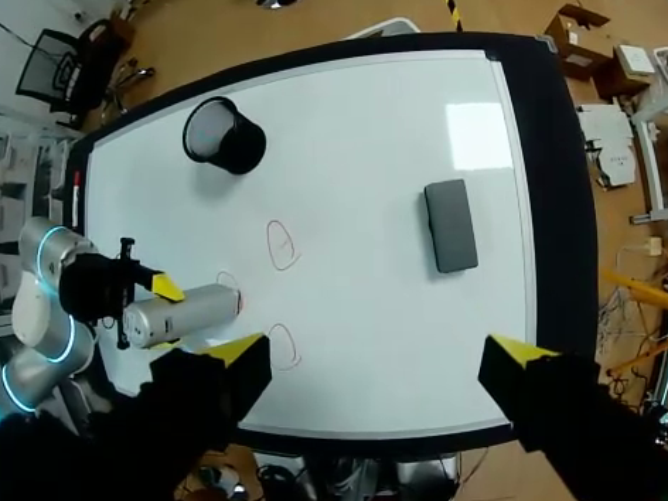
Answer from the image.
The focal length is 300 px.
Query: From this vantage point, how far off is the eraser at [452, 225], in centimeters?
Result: Around 33.4 centimeters.
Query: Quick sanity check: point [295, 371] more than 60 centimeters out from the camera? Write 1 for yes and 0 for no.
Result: 0
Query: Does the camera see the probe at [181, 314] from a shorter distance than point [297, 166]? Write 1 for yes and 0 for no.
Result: 1
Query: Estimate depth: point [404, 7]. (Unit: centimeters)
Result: Around 110.4 centimeters.
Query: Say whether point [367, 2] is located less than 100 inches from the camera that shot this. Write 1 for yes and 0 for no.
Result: 1
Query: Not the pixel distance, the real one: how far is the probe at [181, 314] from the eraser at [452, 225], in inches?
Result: Approximately 13.0 inches.
